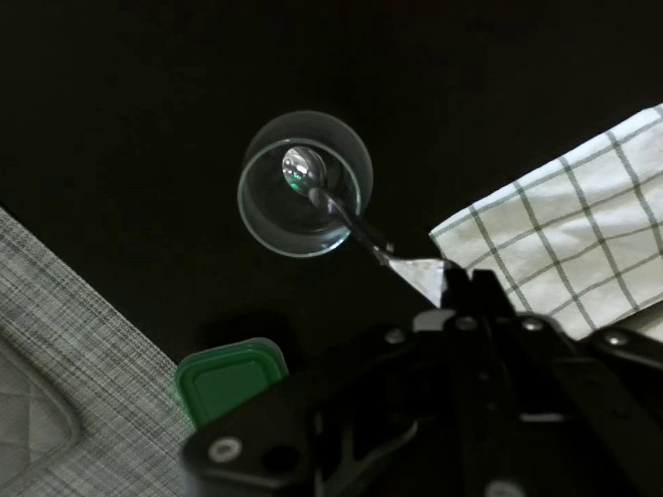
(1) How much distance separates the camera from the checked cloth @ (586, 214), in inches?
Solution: 15.0 inches
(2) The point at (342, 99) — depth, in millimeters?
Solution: 378 millimeters
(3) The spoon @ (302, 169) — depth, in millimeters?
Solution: 359 millimeters
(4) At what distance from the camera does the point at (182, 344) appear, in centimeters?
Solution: 45.3 centimeters
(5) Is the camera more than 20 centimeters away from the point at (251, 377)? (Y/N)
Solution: Y
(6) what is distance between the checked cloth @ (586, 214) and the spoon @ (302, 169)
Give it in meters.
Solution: 0.223 meters
